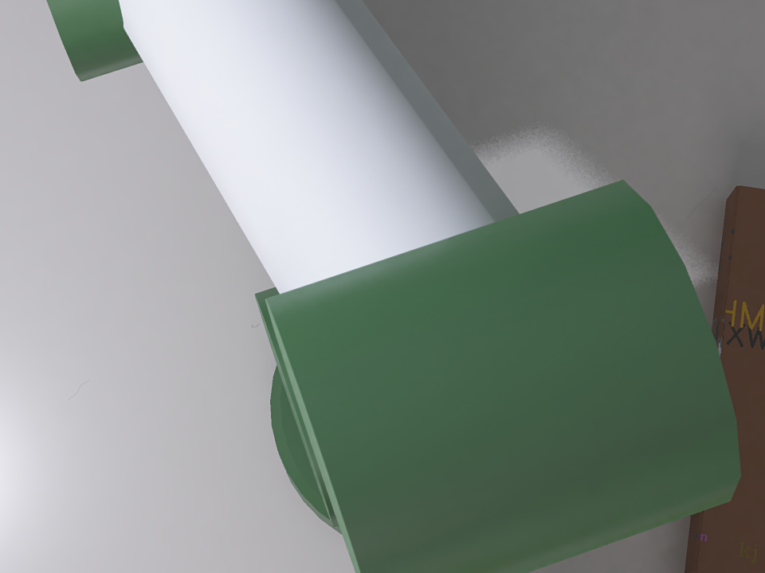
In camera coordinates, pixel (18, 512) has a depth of 640 mm.
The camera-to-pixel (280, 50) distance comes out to 431 mm.
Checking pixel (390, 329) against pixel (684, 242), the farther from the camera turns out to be pixel (684, 242).
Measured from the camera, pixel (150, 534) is 639 mm away.
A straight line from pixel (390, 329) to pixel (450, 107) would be 332 mm long.
